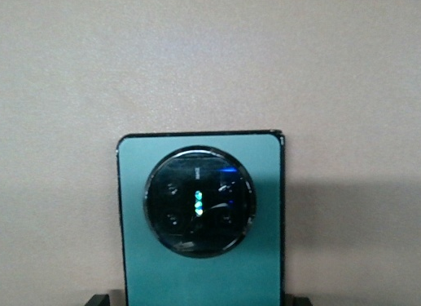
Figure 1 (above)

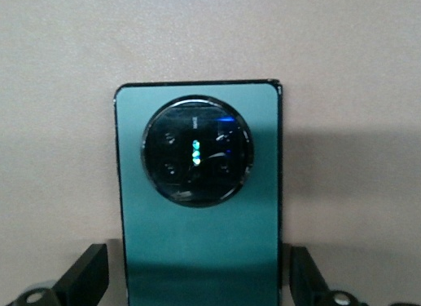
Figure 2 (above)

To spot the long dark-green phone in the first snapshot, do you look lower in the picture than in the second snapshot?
Yes
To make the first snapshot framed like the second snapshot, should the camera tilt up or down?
Down
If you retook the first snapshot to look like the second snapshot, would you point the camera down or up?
Down
